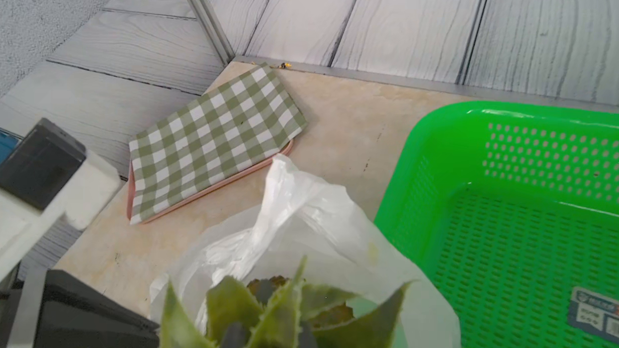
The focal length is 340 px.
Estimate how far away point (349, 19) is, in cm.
54.8
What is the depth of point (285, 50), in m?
0.68
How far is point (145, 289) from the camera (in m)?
0.47
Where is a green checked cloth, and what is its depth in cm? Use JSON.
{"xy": [241, 122], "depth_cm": 59.5}
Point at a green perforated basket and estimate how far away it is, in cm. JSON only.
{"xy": [535, 202], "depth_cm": 35.2}
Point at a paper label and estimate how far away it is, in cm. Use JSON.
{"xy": [599, 315], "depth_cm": 28.2}
